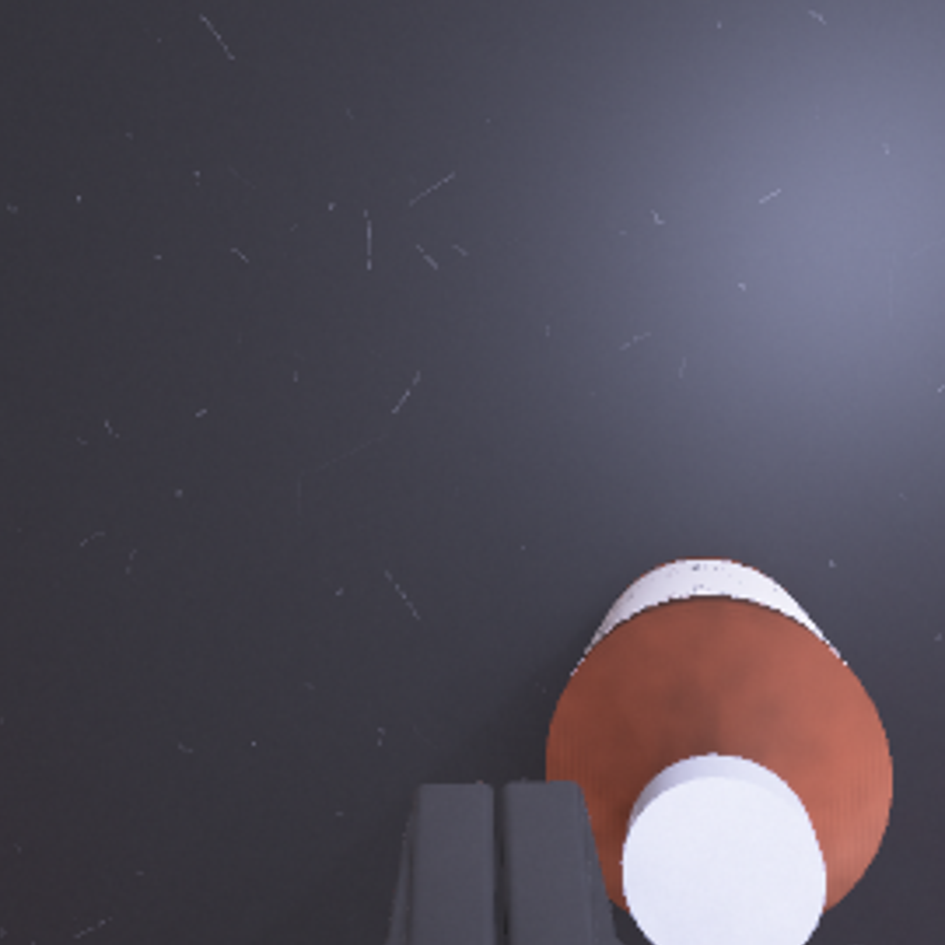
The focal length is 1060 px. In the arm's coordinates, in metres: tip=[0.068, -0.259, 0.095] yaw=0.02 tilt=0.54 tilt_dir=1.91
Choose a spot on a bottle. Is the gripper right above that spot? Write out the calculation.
Bottle: at (722, 817)
Going straight down, the gripper lands at: (562, 718)
Offset right in the image: about 0.031 m
Offset up in the image: about -0.003 m
Image right, in the arm's axes = (cos(yaw), sin(yaw)) = (cos(0.02), sin(0.02)) = (1.000, 0.020)
Image up, in the arm's axes = (-sin(yaw), cos(yaw)) = (-0.020, 1.000)
Move = offset right * image right + offset up * image up = 0.031 * (1.000, 0.020) + (-0.003) * (-0.020, 1.000) = (0.031, -0.002) m
New position = tip + move = (0.068, -0.259) + (0.031, -0.002) = (0.099, -0.261) m
Distance to move = sqrt(0.031^2 + (-0.002)^2) = 0.031 m
Lined up (within 0.02 m)? 0.031 >= 0.02, so no
